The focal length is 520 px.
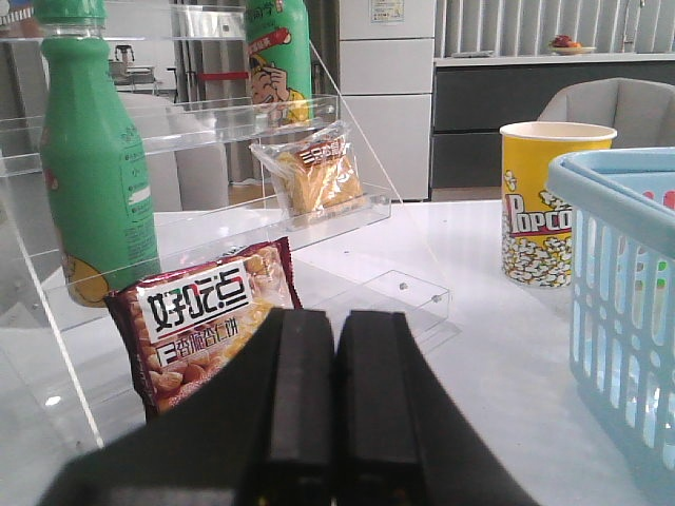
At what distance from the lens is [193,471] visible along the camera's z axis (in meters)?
0.063

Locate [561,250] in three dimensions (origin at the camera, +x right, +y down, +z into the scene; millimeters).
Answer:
(250, 23, 581)

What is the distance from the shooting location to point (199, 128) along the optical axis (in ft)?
1.502

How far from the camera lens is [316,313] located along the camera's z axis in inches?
4.44

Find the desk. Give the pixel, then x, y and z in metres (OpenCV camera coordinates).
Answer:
(496, 348), at (0.149, 0.112, 0.490)

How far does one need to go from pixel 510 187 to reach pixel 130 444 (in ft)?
1.883

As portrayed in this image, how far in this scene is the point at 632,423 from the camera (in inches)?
13.56

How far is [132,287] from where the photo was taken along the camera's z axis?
335 mm

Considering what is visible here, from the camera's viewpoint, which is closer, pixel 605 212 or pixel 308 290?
pixel 605 212

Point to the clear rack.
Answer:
[348,217]

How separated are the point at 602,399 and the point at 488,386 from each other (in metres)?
0.087

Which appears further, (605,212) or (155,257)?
(155,257)

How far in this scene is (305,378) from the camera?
88 millimetres

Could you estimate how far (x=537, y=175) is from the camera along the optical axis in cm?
56.0

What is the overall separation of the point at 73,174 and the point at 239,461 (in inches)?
12.58

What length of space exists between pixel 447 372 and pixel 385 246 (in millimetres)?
312

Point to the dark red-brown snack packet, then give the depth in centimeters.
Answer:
(206,320), 35.8 centimeters

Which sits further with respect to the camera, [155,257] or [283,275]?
[283,275]

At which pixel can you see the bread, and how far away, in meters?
(314, 175), 0.497 meters

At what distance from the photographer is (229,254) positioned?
0.398 m

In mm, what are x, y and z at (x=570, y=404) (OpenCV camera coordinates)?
(183, 138, 412)
